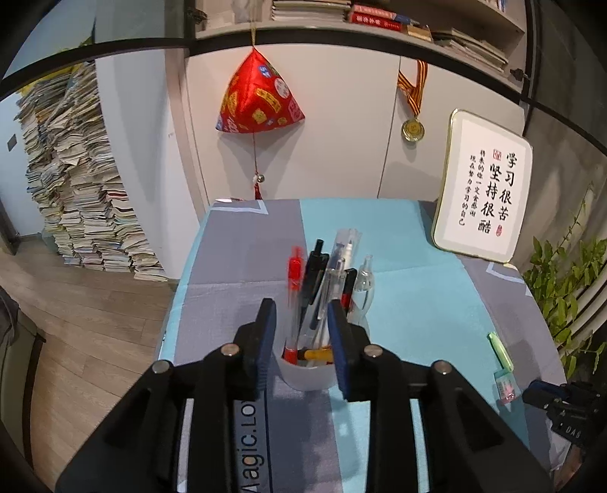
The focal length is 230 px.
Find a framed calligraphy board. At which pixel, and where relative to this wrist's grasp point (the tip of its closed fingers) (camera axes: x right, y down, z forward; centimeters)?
(484, 190), offset (30.1, -13.1, 16.6)

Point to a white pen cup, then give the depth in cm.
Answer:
[307,374], 14.8 cm

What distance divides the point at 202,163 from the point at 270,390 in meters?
0.596

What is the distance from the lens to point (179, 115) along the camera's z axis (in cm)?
44.7

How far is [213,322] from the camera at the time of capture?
0.822 ft

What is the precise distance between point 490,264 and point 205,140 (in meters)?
0.709

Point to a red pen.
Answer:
(293, 273)

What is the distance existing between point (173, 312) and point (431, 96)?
2.377 feet

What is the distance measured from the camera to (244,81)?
0.354 m

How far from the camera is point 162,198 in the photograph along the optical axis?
575mm

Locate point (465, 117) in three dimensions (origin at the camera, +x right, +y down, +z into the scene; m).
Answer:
(0.262, -0.213, 0.268)

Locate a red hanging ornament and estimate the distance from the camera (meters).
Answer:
(258, 99), 0.353 meters

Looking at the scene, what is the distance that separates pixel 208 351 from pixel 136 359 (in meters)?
0.742

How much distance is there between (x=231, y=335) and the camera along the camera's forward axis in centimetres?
24.1

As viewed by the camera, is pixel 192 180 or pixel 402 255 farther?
pixel 192 180

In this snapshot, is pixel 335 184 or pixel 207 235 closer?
pixel 207 235

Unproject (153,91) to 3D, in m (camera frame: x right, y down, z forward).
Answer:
(-0.353, -0.363, 0.360)

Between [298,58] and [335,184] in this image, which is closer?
[298,58]

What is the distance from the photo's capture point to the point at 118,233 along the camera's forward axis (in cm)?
75.5

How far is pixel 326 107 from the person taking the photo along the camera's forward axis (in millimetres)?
492

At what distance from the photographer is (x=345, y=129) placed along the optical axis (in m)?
0.533
